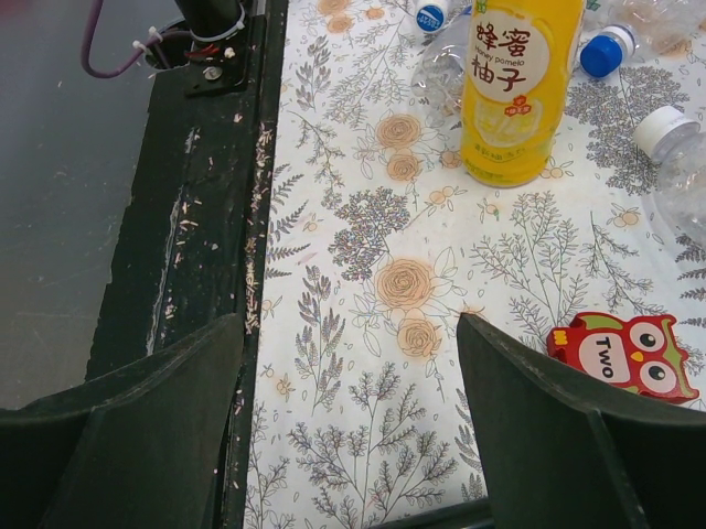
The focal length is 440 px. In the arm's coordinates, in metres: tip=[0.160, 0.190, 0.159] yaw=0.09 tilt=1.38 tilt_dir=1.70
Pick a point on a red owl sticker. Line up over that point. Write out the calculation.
Red owl sticker: pixel (633, 355)
Spot straight below the gripper: (392, 408)
Offset right in the picture ≈ 0.140 m
Offset up in the picture ≈ 0.019 m
Picture right, in the arm's axes = (cos(yaw), sin(yaw)) = (cos(0.09), sin(0.09)) = (0.996, 0.090)
Picture up, in the arm's axes = (-sin(yaw), cos(yaw)) = (-0.090, 0.996)
Move = offset right * picture right + offset up * picture up = 0.140 * (0.996, 0.090) + 0.019 * (-0.090, 0.996) = (0.138, 0.032) m
New position = tip + move = (0.160, 0.190) + (0.138, 0.032) = (0.298, 0.222) m
Length of the move = sqrt(0.138^2 + 0.032^2) = 0.142 m
Lined up before moving (within 0.02 m)? 0.142 >= 0.02, so no
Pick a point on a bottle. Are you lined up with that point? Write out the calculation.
Bottle: pixel (523, 43)
Spot straight below the gripper: (392, 408)
Offset right in the picture ≈ 0.089 m
Offset up in the picture ≈ 0.160 m
Picture right, in the arm's axes = (cos(yaw), sin(yaw)) = (cos(0.09), sin(0.09)) = (0.996, 0.090)
Picture up, in the arm's axes = (-sin(yaw), cos(yaw)) = (-0.090, 0.996)
Move = offset right * picture right + offset up * picture up = 0.089 * (0.996, 0.090) + 0.160 * (-0.090, 0.996) = (0.074, 0.167) m
New position = tip + move = (0.160, 0.190) + (0.074, 0.167) = (0.234, 0.357) m
Length of the move = sqrt(0.074^2 + 0.167^2) = 0.183 m
Lined up (within 0.02 m)? 0.183 >= 0.02, so no
